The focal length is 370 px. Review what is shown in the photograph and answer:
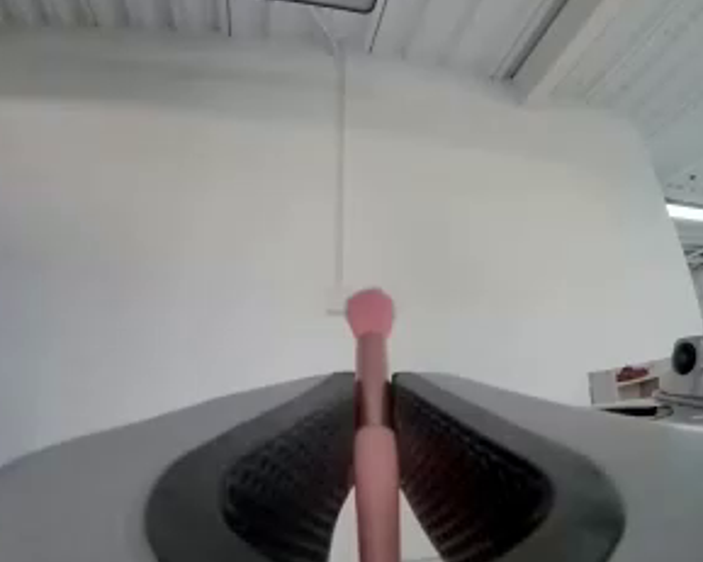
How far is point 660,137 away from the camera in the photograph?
234.1 cm

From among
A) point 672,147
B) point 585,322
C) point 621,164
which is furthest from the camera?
point 672,147

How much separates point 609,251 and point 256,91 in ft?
6.593

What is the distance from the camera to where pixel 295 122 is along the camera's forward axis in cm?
156.7

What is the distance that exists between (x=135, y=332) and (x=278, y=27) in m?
1.629

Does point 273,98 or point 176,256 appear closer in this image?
point 176,256

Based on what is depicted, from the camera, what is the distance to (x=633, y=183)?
1.919 m

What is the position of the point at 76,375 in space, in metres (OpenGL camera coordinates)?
(-0.945, -0.367, -1.142)

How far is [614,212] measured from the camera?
1801mm

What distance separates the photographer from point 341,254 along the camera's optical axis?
1430 millimetres

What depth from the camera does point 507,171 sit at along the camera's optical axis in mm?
1722

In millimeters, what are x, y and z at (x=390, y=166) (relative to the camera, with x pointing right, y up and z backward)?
(175, 513, -1588)

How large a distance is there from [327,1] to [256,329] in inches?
49.07

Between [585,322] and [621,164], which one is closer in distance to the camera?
[585,322]

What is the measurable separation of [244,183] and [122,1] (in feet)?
4.256

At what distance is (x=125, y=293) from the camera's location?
1.246 meters

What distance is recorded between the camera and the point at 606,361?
59.74 inches
